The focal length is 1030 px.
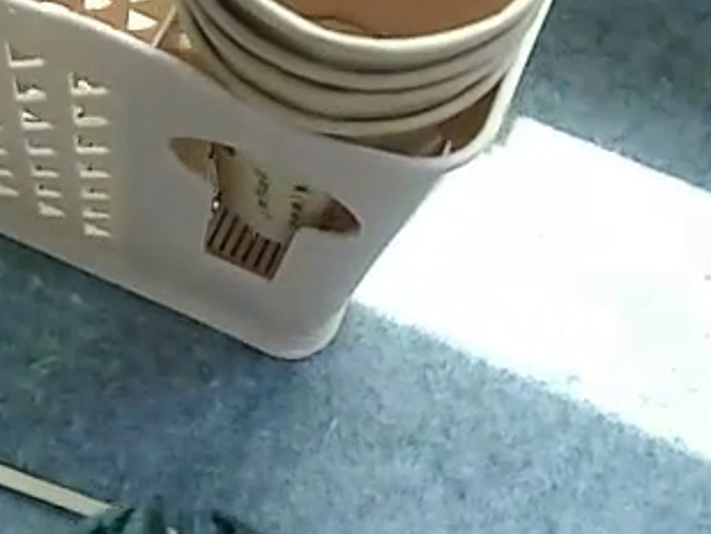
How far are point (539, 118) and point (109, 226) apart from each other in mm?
181

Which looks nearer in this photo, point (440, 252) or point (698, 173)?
point (440, 252)

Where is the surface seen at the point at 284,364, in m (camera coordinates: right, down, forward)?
(-0.024, 0.033, 0.353)

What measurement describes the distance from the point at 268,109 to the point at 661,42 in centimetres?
27.2

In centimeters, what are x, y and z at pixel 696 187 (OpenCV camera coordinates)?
(12.8, -3.0, 41.5)

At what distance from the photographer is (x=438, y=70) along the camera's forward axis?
18.9cm

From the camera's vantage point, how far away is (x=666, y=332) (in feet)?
1.282

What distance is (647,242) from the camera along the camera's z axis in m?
0.402

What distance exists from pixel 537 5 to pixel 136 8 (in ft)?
0.544

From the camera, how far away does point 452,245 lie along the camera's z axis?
0.383m

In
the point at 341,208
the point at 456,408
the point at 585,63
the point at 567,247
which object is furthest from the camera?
the point at 585,63

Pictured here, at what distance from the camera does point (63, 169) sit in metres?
0.279

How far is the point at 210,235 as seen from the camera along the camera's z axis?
0.948 feet

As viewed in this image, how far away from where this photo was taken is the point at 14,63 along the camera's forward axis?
232mm

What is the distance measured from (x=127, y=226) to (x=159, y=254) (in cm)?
1.6

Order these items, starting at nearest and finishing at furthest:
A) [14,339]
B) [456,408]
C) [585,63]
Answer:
1. [14,339]
2. [456,408]
3. [585,63]

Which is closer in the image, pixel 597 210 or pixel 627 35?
pixel 597 210

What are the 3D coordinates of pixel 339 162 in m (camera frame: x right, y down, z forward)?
(-0.003, -0.022, 0.217)

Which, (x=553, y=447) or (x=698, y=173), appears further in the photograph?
(x=698, y=173)

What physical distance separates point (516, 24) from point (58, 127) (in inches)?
4.80

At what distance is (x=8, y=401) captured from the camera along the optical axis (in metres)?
0.327

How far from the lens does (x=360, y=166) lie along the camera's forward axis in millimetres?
216

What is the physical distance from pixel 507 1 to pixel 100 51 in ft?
0.282
